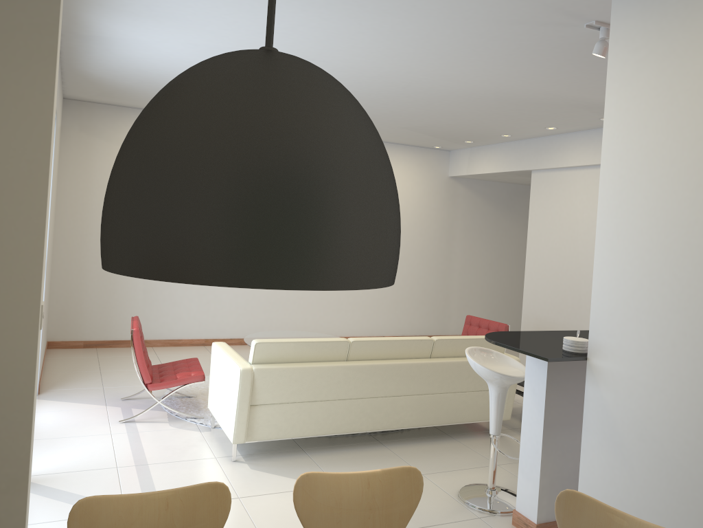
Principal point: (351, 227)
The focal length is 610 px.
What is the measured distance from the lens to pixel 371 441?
17.0 feet

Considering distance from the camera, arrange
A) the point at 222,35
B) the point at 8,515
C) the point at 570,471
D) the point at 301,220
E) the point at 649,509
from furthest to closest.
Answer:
the point at 222,35 > the point at 570,471 > the point at 649,509 > the point at 8,515 > the point at 301,220

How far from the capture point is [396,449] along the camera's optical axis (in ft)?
16.5

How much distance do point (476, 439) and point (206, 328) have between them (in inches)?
177

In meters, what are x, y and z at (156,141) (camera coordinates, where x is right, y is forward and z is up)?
(-0.33, 1.02, 0.14)

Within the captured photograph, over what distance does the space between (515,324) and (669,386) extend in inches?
327

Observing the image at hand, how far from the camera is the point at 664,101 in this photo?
2.88 metres

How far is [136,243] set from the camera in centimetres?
100

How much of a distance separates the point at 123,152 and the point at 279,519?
3.25 metres

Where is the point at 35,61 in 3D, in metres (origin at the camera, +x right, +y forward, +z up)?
(-1.27, 2.43, 0.67)

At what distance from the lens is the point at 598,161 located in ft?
23.9

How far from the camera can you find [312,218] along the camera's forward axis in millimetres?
989

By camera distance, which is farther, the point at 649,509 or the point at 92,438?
the point at 92,438

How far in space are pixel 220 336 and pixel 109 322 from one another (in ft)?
4.91

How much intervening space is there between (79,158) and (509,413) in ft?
19.7

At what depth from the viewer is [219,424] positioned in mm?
4871

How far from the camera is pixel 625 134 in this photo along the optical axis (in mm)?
3073

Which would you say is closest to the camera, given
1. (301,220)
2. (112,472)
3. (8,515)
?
(301,220)

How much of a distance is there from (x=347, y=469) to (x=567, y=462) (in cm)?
162

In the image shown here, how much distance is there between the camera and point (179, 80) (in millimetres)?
1106

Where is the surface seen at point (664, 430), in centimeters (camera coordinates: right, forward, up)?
(143, 278, -92)

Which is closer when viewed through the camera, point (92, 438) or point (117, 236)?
point (117, 236)

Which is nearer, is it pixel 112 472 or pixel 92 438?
pixel 112 472
